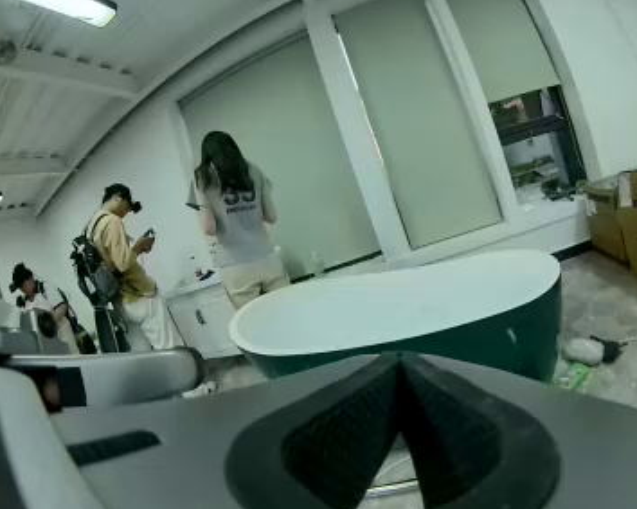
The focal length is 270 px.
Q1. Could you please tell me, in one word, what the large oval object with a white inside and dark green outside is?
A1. Bathtub

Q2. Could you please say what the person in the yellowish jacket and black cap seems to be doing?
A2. Looking at a handheld device

Q3. distance camera the point at (423, 252)
Measure in feet. Just the number.
A3. 6.5

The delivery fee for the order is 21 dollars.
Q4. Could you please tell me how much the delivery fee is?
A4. The delivery fee is 21 dollars.

Q5. Distance of the point at (376, 139) from camera < 5 feet?
A5. no

Q6. From this vantage point, how far off is the bathtub near (414, 304), in feet? Just the number.
A6. 4.2

Q7. what is distance between the point at (229, 362) and the point at (269, 33)
Measure in feet. Just the number.
A7. 9.4

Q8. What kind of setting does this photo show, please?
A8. An indoor room with white walls

